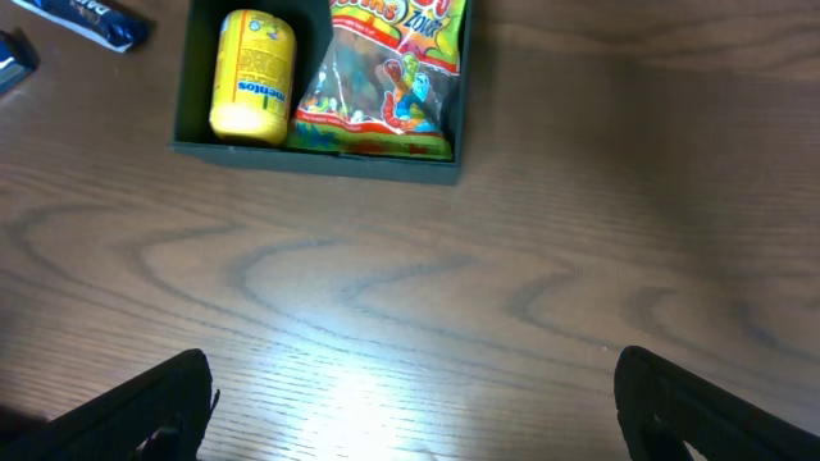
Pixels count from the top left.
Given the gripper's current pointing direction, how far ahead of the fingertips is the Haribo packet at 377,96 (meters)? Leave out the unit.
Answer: 0.255
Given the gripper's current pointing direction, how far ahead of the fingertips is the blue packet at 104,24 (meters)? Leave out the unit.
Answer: 0.311
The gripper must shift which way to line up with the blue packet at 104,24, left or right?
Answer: left
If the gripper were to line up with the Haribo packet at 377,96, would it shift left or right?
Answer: left
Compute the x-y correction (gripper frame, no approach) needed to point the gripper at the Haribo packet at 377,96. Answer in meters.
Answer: left: 0.024; up: 0.032
